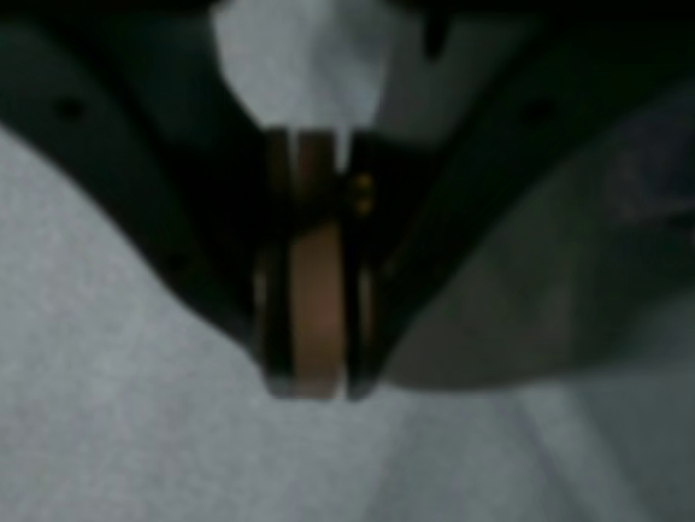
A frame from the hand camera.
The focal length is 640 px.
The photo places the spot at x=123, y=257 at a depth of 130 mm.
The spot at x=304, y=511 has a depth from the camera of 128 mm.
The spot at x=629, y=368 appears at a camera distance of 128 mm.
The range from the camera to the spot at x=471, y=320 is 129 mm.
Relative to the camera, the spot at x=607, y=440 sits at a depth of 127 mm.
The camera sees the spot at x=401, y=438 at a depth of 128 mm.
The estimated depth of the spot at x=143, y=520 from the camera is 128 mm.
